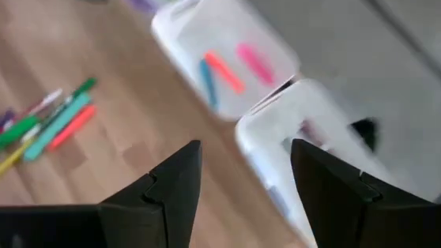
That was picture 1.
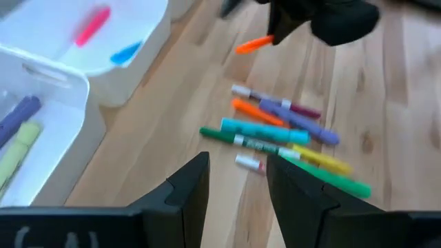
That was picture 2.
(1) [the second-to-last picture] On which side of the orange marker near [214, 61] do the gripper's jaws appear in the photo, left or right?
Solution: right
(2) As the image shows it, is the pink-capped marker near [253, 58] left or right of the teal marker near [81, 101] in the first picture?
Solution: right
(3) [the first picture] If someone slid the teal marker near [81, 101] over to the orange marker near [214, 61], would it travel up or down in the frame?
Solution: up
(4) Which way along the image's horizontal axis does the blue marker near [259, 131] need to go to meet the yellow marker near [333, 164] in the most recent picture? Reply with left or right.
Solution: right
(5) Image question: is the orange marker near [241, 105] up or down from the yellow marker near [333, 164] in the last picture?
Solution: up
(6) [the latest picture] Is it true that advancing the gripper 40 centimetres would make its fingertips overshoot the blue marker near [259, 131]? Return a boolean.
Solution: true
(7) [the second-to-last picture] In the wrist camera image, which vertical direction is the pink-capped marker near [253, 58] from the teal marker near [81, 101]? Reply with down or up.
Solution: up
